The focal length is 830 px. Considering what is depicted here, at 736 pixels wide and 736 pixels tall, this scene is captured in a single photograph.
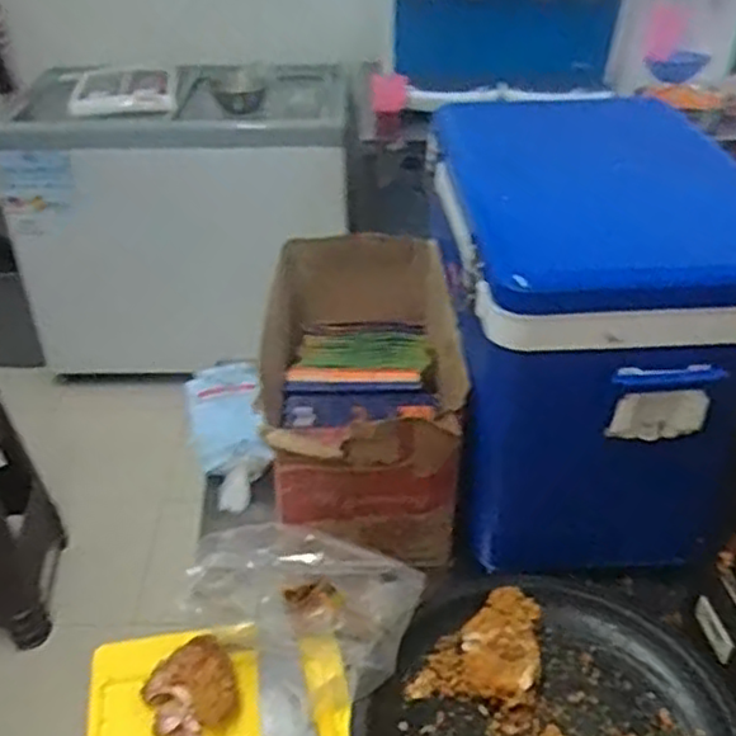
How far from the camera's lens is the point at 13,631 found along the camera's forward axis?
5.510ft

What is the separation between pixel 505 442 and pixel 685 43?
1.804 metres

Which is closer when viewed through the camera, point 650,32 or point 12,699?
point 12,699

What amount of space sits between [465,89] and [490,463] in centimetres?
158.8

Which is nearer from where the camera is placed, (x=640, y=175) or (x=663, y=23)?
(x=640, y=175)

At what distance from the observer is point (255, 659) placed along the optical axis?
0.798 m

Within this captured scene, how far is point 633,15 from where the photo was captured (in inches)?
84.56

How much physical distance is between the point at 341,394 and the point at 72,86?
1.809 meters

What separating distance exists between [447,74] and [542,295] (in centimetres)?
167.8

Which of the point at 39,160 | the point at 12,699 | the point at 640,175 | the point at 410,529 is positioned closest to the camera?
the point at 410,529

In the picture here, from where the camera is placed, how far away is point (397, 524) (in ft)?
2.938

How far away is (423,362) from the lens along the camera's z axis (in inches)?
40.93

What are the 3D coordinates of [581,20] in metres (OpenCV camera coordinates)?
(0.546, -0.884, 2.145)

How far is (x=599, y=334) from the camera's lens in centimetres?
75.8

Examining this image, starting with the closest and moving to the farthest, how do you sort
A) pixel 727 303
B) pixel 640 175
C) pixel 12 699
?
pixel 727 303, pixel 640 175, pixel 12 699

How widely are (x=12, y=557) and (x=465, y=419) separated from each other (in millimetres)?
1277

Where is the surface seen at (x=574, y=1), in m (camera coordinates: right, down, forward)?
(0.517, -0.916, 2.108)

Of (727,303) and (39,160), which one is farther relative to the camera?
(39,160)

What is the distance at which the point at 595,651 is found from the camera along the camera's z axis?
0.821 m

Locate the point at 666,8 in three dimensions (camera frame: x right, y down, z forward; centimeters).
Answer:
(76.5, -92.0, 215.4)

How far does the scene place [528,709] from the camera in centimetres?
77.3

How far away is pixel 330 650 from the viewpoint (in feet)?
2.610

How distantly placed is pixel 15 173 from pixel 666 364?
1.775 metres
